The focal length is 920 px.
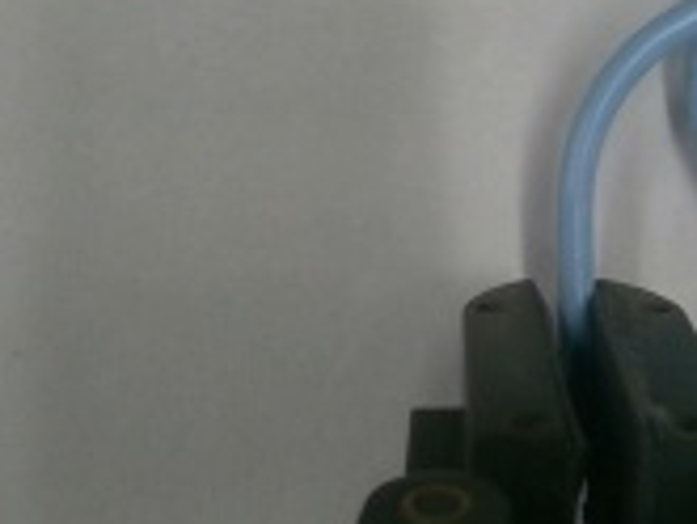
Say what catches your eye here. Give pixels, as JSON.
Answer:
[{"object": "blue wire hanger", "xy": [618, 73]}]

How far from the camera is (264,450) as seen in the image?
112 millimetres

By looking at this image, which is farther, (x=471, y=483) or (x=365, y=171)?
(x=365, y=171)

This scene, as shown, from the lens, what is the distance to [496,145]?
11.1 centimetres

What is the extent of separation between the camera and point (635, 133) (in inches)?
4.29

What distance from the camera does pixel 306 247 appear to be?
0.113m

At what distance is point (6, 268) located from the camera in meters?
0.117

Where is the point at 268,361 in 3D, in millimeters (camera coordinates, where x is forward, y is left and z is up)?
(112, 9, -12)

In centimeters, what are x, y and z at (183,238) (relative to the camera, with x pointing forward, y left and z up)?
(11.5, 1.9, 0.3)

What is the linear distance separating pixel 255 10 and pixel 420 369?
0.048 meters

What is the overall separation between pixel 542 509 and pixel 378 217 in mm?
50

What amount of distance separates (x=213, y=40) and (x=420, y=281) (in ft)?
0.126

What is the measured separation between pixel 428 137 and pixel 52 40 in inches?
1.85

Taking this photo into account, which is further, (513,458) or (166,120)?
(166,120)

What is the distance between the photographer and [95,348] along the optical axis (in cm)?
11.5

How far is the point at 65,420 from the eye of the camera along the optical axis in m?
0.115

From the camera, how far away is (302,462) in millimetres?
111
